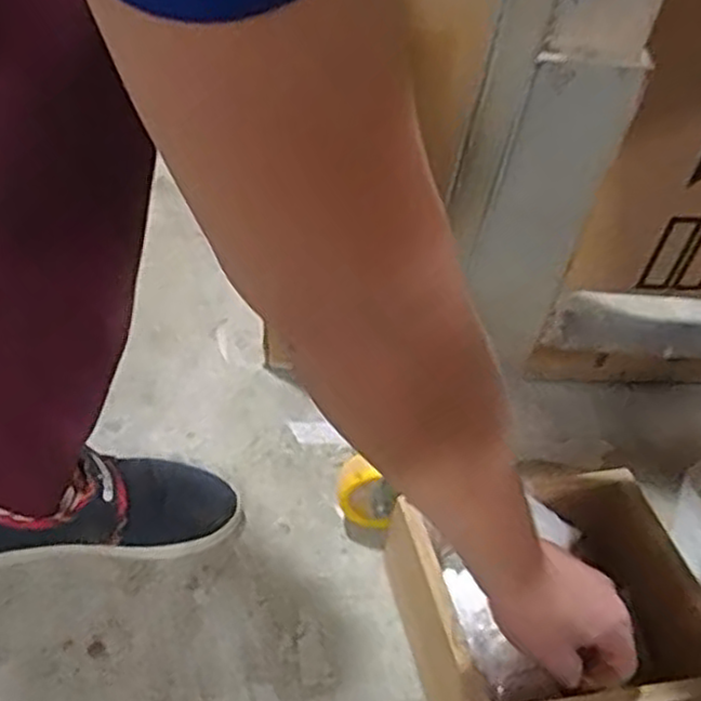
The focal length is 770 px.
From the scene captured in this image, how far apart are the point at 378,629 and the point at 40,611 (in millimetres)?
269

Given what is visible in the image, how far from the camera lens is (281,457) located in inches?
28.12

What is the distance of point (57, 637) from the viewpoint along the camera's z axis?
54.6 centimetres

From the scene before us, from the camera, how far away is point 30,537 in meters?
0.575

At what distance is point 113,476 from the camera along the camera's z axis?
587 mm

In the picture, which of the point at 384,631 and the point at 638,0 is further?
the point at 384,631

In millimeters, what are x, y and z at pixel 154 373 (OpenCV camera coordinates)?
(-207, 26, 788)

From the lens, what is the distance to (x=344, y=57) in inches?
9.50

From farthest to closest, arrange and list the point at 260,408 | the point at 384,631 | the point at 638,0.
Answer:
the point at 260,408 > the point at 384,631 > the point at 638,0

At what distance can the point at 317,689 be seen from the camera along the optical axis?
1.779ft

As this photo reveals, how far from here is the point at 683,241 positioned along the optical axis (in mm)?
715

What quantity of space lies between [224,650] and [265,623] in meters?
0.040

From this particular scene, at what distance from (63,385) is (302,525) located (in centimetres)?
25.3

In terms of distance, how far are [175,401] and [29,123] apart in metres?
0.378

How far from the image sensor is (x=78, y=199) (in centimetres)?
44.8

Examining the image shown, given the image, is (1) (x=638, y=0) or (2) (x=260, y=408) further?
(2) (x=260, y=408)

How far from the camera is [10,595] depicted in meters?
0.570

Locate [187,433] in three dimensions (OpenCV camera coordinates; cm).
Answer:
(-16.0, 8.2, 72.9)

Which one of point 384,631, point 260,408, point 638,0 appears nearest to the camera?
point 638,0

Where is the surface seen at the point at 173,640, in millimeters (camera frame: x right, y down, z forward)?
(-137, 226, 558)
